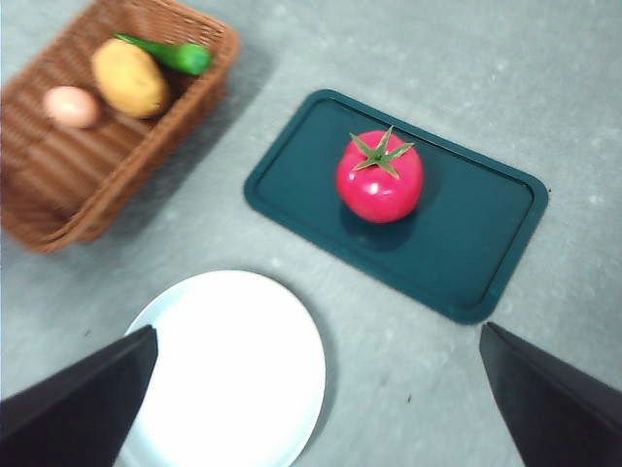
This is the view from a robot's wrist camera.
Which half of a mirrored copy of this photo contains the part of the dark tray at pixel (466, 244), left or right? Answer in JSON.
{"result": "left"}
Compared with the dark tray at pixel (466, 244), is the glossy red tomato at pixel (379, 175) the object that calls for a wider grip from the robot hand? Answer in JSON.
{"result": "no"}
